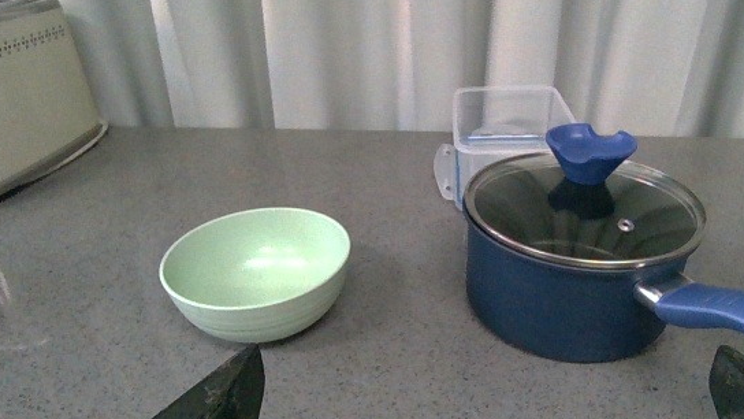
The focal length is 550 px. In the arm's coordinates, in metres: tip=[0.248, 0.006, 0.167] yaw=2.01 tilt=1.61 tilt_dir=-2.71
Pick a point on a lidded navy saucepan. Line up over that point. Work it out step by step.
Lidded navy saucepan: at (575, 263)
Spot straight below the gripper: below the image
Offset right in the image ≈ 0.076 m
Offset up in the image ≈ 0.204 m
Image right, in the arm's axes = (cos(yaw), sin(yaw)) = (cos(2.01), sin(2.01)) = (-0.425, 0.905)
Image up, in the arm's axes = (-sin(yaw), cos(yaw)) = (-0.905, -0.425)
Move = offset right × image right + offset up × image up = 0.076 × (-0.425, 0.905) + 0.204 × (-0.905, -0.425) = (-0.217, -0.018) m
Target = tip + move = (0.248, 0.006) + (-0.217, -0.018) = (0.031, -0.012) m
Length of the move = √((-0.217)² + (-0.018)²) = 0.218 m
Already lined up (within 0.02 m)? 0.218 ≥ 0.02, so no
